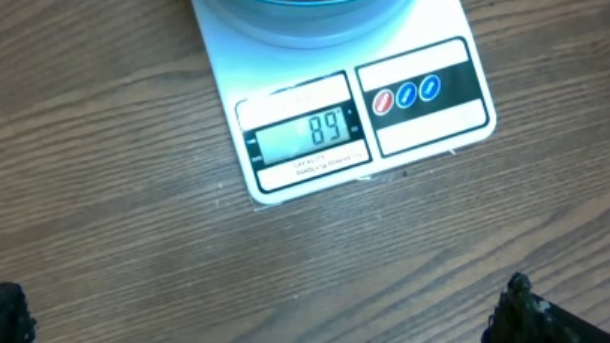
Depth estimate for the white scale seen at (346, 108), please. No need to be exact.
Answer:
28 centimetres.
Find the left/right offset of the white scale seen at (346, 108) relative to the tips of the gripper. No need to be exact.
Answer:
Right 4 centimetres.
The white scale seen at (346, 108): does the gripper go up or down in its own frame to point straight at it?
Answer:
Down.
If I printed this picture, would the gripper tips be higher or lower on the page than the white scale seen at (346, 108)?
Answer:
Lower.
